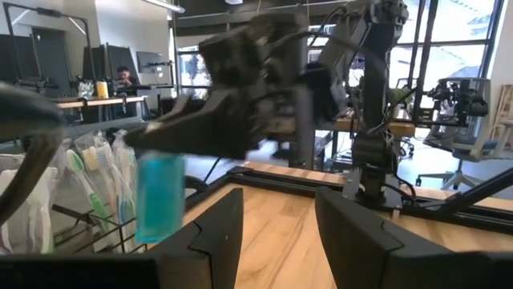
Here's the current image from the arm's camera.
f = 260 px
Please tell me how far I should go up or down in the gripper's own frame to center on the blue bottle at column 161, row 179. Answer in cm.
3.2 down
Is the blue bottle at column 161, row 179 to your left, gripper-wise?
yes
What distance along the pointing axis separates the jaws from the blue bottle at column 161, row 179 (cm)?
7.5
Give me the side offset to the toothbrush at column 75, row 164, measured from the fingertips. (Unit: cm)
22.3 left
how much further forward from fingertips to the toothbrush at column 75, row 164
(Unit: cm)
17.7
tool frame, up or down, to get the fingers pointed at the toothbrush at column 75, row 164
down
